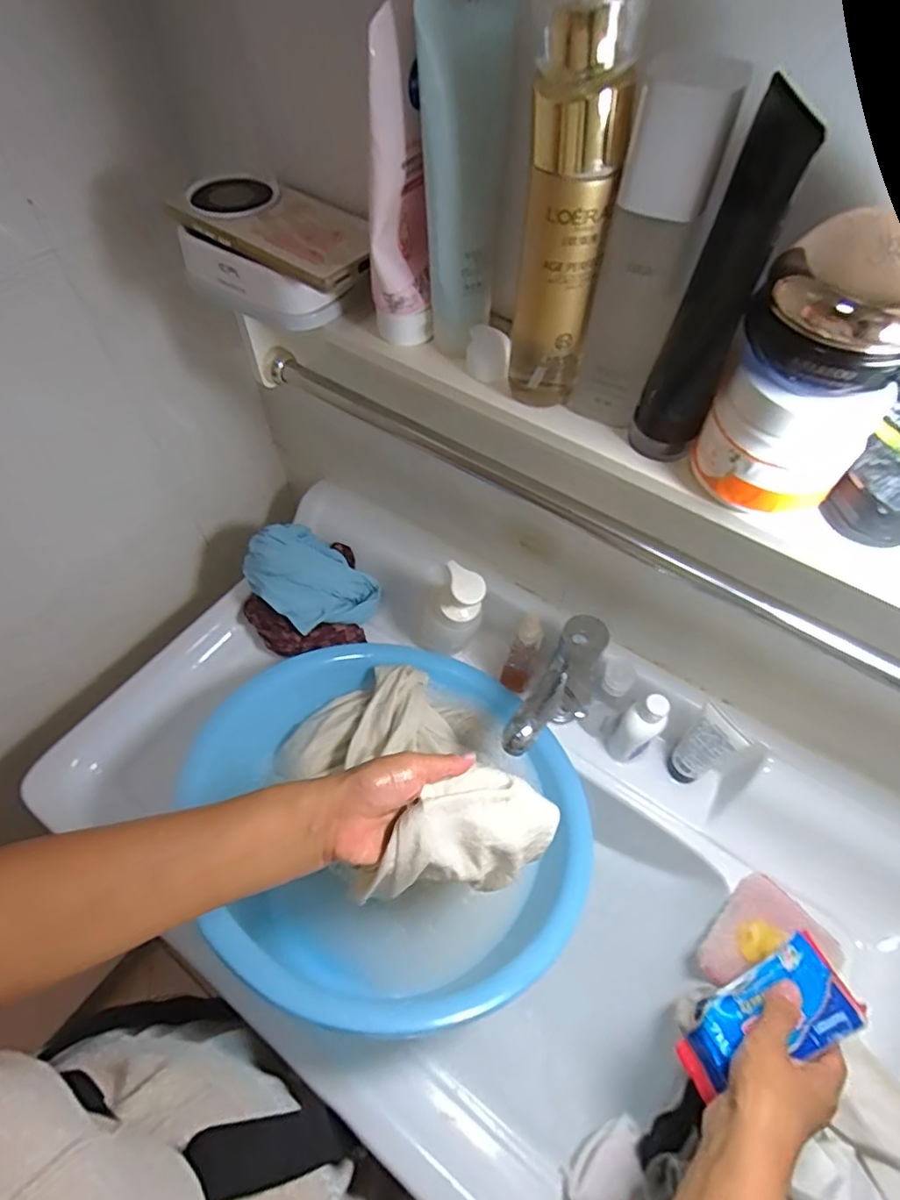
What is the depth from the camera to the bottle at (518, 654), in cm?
62.2
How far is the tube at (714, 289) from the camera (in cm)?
28.6
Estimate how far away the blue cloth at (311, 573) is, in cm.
67.2
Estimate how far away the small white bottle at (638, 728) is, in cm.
59.3
